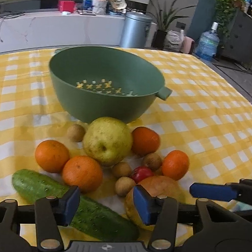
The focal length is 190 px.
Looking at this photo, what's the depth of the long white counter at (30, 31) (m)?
Its depth is about 1.323 m.
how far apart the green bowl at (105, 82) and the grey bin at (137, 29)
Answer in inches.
Around 54.6 in.
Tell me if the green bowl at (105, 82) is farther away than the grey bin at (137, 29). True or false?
False.
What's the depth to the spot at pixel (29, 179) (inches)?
That's 6.9 in.
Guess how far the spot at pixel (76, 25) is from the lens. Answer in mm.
Looks like 1493 mm.
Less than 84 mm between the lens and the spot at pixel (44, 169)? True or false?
False.
